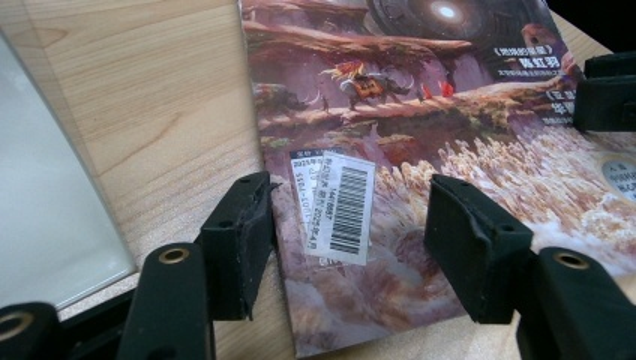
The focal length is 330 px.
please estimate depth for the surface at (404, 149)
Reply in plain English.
About 131 mm.
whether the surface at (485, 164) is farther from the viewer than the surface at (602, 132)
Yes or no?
No
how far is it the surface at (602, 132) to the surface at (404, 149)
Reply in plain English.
Somewhere around 110 mm.
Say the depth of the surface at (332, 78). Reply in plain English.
About 144 mm from the camera.
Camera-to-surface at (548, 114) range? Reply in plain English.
It's roughly 160 mm from the lens.
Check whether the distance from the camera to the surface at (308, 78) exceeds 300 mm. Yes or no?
No
